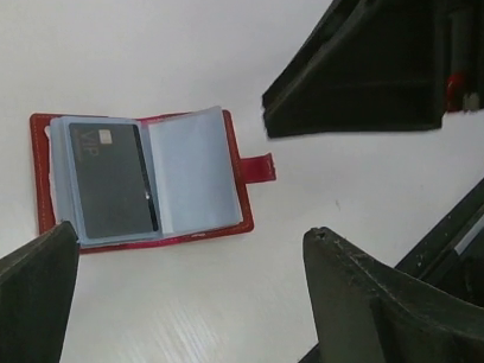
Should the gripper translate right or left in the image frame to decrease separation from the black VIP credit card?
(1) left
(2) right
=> (1) left
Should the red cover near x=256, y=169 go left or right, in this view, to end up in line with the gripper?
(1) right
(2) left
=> (2) left
